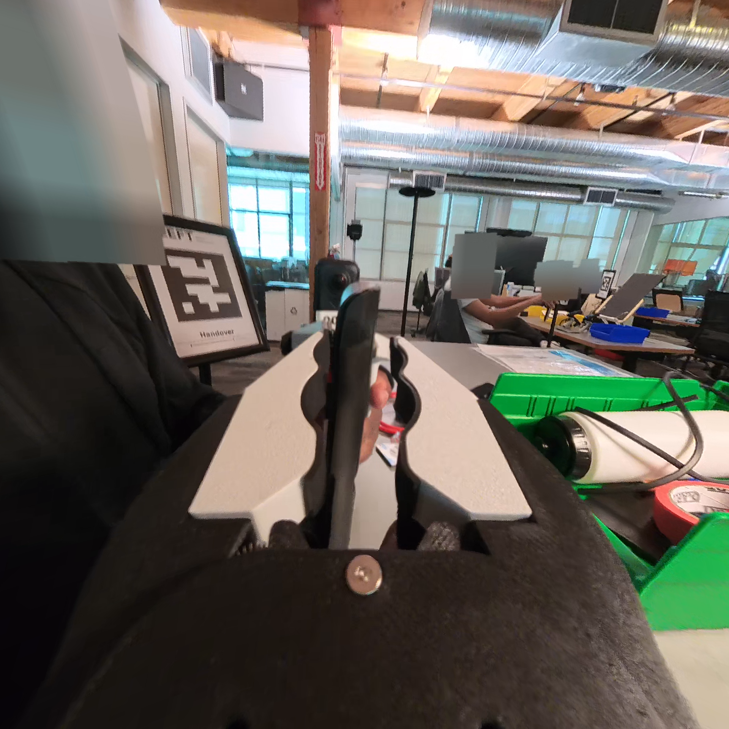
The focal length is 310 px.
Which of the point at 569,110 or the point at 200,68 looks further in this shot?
the point at 569,110

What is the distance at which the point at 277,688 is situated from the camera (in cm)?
4.0

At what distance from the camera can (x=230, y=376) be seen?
9.415ft

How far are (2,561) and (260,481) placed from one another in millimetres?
208

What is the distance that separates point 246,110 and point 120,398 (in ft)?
14.886

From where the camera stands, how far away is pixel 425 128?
13.159 feet

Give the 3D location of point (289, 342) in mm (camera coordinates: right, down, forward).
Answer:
(-57, -17, 231)

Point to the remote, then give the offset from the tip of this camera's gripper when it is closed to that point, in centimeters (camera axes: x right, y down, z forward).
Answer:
(351, 394), offset (-0.4, 2.8, -1.6)

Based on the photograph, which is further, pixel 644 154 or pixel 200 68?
pixel 644 154

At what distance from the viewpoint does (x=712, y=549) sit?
0.159 meters

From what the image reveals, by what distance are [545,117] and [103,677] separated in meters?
5.995

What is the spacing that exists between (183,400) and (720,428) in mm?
615

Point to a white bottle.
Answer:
[635, 463]

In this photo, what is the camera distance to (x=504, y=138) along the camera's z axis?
160.53 inches

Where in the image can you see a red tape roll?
[694, 508]

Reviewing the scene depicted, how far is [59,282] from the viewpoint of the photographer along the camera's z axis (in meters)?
0.266

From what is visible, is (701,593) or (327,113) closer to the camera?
(701,593)

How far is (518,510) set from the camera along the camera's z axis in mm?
66

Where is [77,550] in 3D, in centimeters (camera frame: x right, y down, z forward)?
(-18.2, 11.8, 19.4)

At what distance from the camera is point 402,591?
4.9 centimetres
